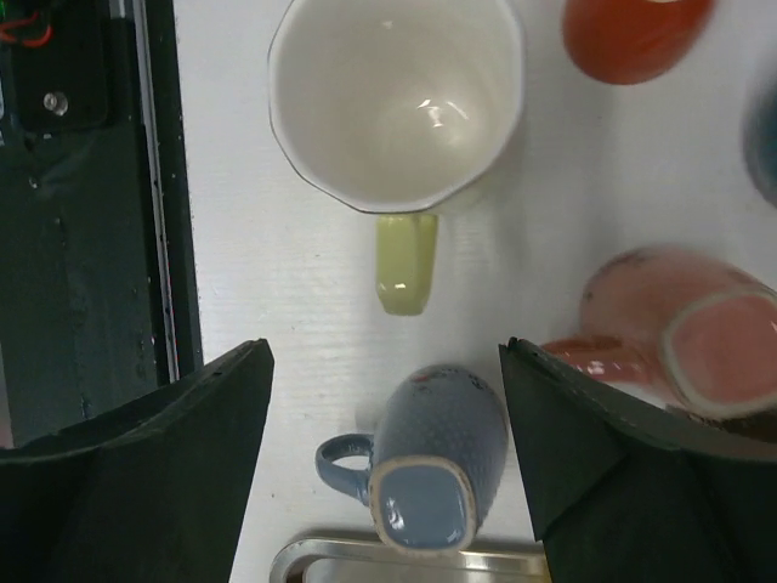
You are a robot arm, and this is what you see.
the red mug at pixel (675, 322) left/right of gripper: right
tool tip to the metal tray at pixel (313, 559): 211 mm
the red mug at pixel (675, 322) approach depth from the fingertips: 13 mm
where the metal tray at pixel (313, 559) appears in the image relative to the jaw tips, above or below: below
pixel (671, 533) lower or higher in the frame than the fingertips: lower
